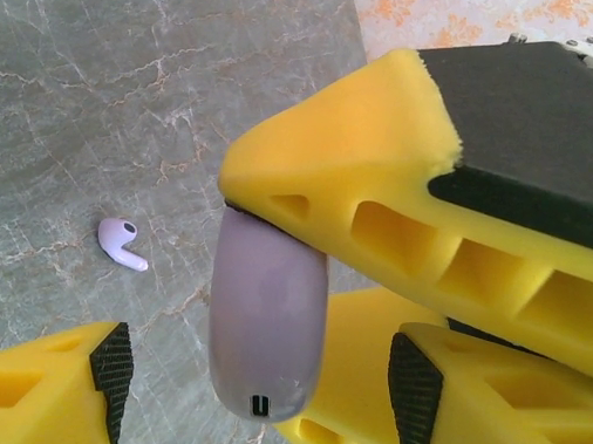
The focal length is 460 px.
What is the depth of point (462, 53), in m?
0.08
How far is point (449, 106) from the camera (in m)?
0.06
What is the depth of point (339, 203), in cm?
6.5
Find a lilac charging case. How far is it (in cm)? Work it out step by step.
Position in the image: (266, 301)
Edges: (210, 311), (325, 319)
Size in the image = √((325 − 210)² + (319 − 311)²) = 115 px
Physical size ≈ 1.9 cm
Distance from the camera = focal length × physical size ÷ size in the image = 460 × 1.9 ÷ 115 = 7.6 cm
